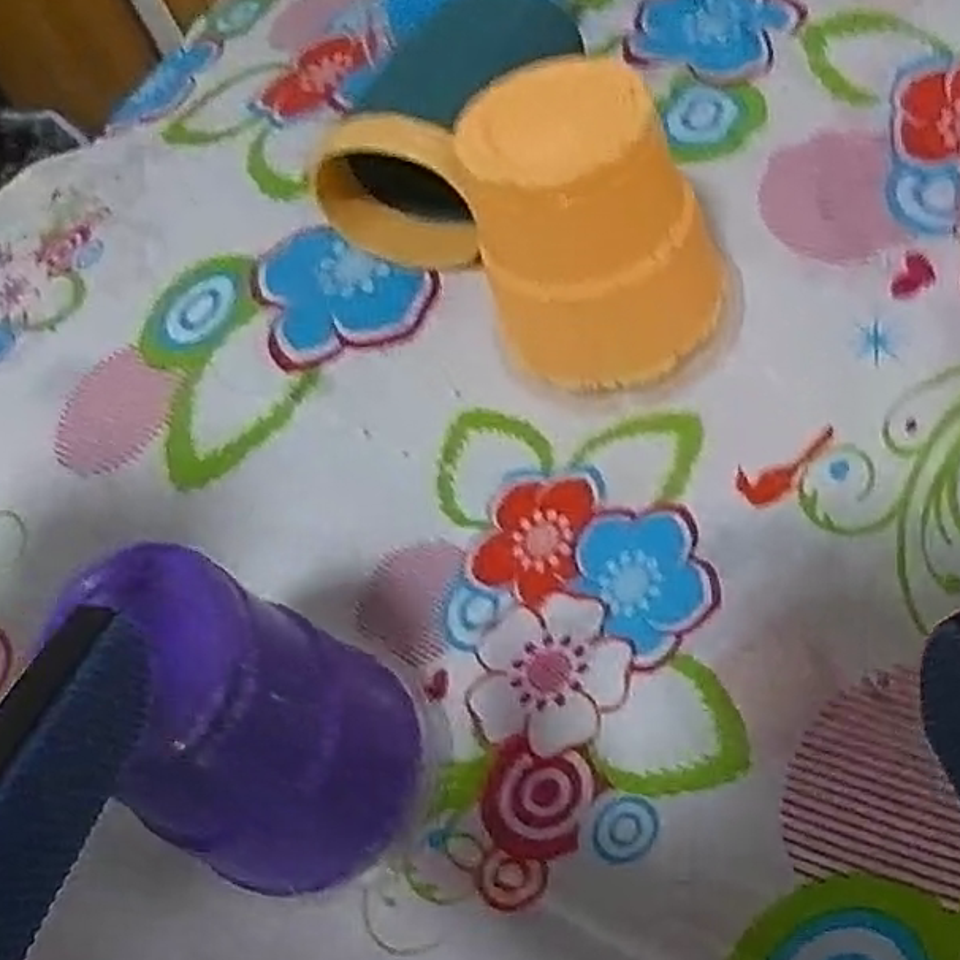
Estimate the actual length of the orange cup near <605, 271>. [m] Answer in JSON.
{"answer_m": 0.092}
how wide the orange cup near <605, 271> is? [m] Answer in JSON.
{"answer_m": 0.058}
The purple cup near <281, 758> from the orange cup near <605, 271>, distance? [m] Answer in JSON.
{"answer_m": 0.140}
